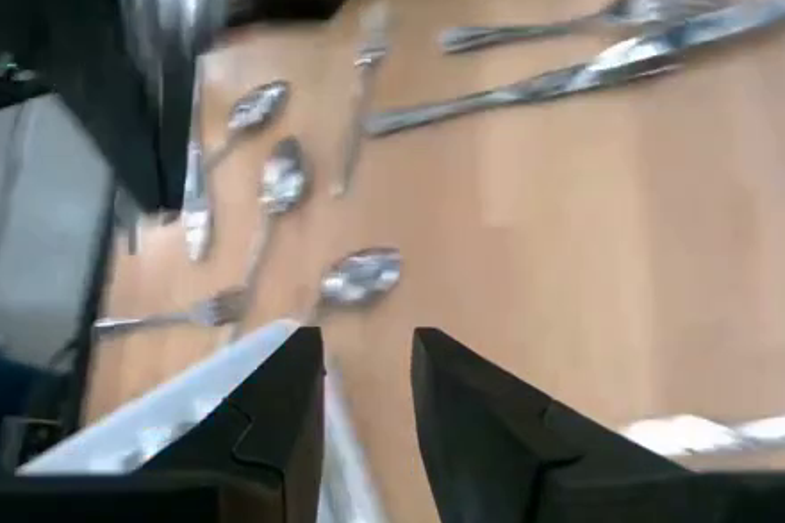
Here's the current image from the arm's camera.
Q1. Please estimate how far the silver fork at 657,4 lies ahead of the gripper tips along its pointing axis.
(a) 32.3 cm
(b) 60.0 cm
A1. (a) 32.3 cm

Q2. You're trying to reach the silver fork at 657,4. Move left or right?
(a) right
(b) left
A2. (a) right

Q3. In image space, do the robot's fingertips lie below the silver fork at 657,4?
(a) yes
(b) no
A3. (a) yes

